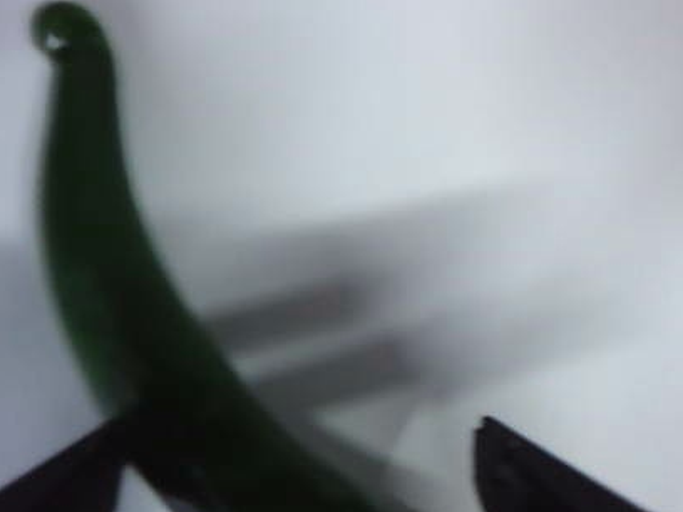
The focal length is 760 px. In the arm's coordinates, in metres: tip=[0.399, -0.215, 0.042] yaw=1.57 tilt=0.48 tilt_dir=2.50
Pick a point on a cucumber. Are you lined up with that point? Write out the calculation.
Cucumber: at (201, 409)
Where the gripper would land: (298, 445)
Gap right in the picture ≈ -0.018 m
Gap up in the picture ≈ 0.008 m
Picture right, in the arm's axes = (cos(yaw), sin(yaw)) = (cos(1.57), sin(1.57)) = (0.001, 1.000)
Picture up, in the arm's axes = (-sin(yaw), cos(yaw)) = (-1.000, 0.001)
Move = gap right · picture right + gap up · picture up = -0.018 · (0.001, 1.000) + 0.008 · (-1.000, 0.001) = (-0.008, -0.018) m
New position = tip + move = (0.399, -0.215) + (-0.008, -0.018) = (0.391, -0.233) m
Length of the move = √((-0.008)² + (-0.018)²) = 0.01970 m
Lined up (within 0.02 m)? 0.01970 < 0.02, so yes
